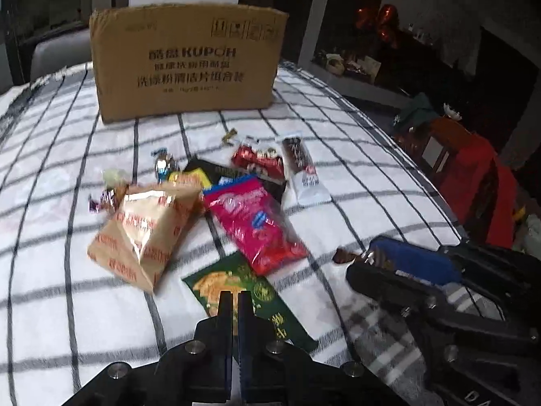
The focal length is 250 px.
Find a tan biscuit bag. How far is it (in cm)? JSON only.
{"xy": [143, 230], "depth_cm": 15.2}
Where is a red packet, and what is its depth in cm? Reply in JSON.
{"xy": [257, 160], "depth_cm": 23.0}
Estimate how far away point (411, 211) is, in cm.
24.4
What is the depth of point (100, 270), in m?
0.163
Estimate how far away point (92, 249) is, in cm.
16.6
